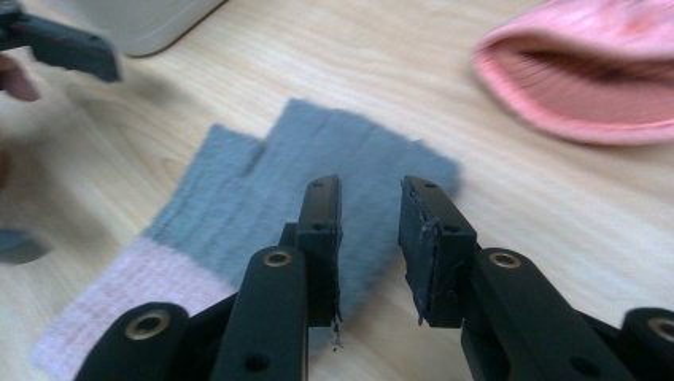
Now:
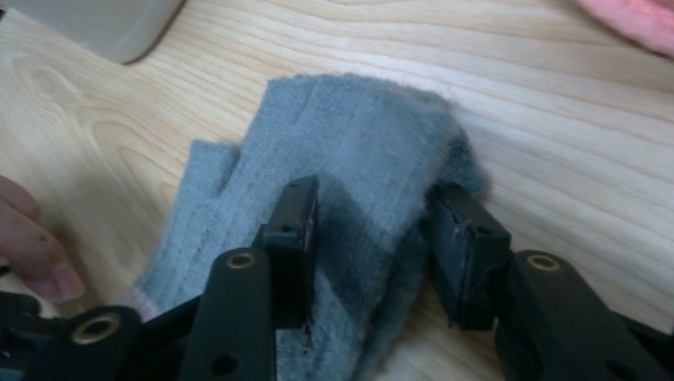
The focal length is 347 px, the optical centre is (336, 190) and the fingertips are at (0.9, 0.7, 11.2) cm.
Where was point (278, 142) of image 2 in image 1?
[302, 146]
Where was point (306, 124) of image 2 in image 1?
[325, 138]
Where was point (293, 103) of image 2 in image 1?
[313, 121]
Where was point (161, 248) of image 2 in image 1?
[174, 209]
